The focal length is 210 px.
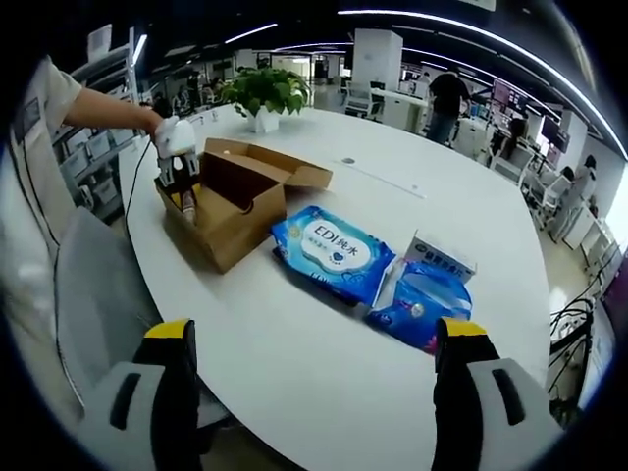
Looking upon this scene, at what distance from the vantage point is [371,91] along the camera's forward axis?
8.593ft

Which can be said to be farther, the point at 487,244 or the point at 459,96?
the point at 459,96

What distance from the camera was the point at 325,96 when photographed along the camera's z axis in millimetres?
4384

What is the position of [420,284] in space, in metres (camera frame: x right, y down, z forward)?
(0.133, 0.066, 0.231)

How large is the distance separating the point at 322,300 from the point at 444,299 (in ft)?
0.54

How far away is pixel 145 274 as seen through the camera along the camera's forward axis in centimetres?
28.7

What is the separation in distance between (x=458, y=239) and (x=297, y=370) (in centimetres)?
39.3

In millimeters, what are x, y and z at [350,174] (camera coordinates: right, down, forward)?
(96, -155, 535)

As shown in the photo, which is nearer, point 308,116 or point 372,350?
point 372,350

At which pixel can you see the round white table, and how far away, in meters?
(324, 343), 0.233 meters

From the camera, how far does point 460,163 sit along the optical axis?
686 mm

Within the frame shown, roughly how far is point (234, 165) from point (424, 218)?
0.42 m

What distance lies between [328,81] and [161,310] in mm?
6242

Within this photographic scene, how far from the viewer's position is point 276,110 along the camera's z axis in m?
0.71

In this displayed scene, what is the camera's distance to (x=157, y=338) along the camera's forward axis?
0.07m

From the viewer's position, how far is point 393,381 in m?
0.19

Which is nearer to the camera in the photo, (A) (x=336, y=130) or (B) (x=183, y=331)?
(B) (x=183, y=331)

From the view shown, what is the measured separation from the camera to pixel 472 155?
6.966 ft

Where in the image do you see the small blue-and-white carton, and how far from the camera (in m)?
(442, 257), 0.266 m
